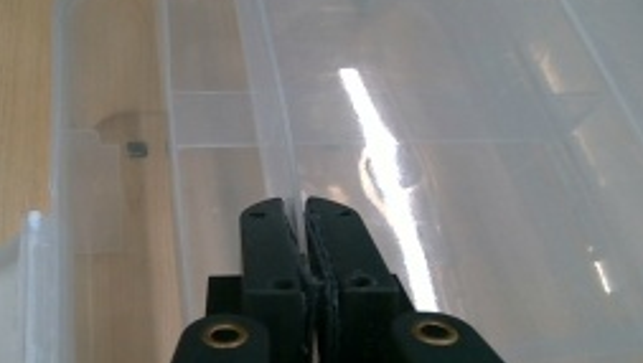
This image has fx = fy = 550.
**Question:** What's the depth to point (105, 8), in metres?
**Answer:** ~0.255 m.

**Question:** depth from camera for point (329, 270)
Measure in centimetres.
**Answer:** ~8.4 cm.

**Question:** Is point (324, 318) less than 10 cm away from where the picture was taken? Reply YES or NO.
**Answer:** YES.

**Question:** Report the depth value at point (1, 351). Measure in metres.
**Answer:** ~0.175 m.

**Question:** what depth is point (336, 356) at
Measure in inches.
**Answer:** ~3.1 in.

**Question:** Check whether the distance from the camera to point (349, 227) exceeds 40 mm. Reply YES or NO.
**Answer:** YES.

